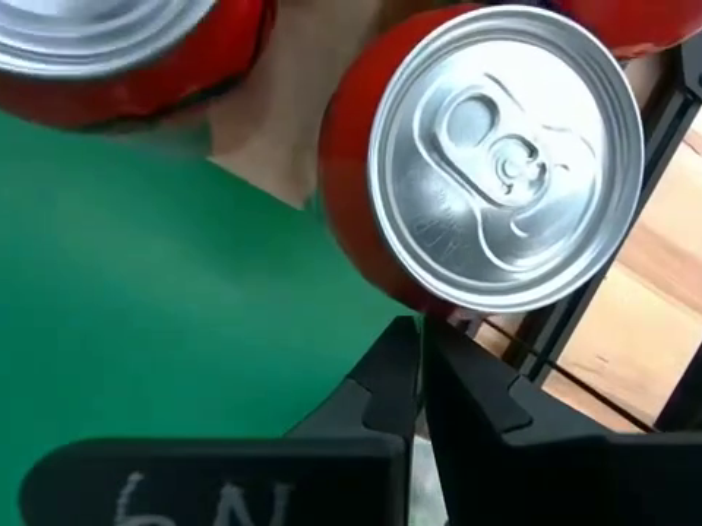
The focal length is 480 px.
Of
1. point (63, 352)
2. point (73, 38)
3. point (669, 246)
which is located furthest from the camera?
point (669, 246)

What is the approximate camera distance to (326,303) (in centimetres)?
25.3

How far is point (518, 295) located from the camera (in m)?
0.086

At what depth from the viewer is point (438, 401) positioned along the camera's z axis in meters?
0.086

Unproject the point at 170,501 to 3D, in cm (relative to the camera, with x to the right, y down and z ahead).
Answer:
(-1.4, 1.9, 3.8)

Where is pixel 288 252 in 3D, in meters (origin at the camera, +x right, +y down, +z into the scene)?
(-0.031, -0.006, 0.245)

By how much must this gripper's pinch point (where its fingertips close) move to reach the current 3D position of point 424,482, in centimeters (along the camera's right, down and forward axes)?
(2.4, 10.5, 15.3)

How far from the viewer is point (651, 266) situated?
284 mm

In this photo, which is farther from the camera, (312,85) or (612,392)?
(612,392)

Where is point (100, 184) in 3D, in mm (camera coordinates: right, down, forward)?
(-115, -36, 226)

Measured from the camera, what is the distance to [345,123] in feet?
0.290

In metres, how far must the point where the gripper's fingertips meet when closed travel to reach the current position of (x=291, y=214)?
0.148

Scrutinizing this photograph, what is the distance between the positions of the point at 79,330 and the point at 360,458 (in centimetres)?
24.1

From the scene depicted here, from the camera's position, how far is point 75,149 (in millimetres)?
221

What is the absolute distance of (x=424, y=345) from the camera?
0.300 feet

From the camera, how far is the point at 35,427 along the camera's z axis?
0.241 m

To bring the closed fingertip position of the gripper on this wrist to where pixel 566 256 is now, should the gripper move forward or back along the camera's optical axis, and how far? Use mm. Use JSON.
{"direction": "back", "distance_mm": 21}

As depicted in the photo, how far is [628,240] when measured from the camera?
10.94 inches

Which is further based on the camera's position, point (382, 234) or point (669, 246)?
point (669, 246)

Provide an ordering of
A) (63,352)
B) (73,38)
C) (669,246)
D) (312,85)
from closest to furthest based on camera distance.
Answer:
(73,38), (312,85), (63,352), (669,246)

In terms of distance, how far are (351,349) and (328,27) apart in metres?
0.159

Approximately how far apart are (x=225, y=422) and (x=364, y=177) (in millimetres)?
213

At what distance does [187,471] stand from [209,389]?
23.0cm

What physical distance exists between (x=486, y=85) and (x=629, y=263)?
25.4 centimetres

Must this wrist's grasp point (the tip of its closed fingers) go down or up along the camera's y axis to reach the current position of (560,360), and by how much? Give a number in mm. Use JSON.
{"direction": "down", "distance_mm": 41}

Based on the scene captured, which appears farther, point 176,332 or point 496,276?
point 176,332

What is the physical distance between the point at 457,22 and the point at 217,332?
0.675ft
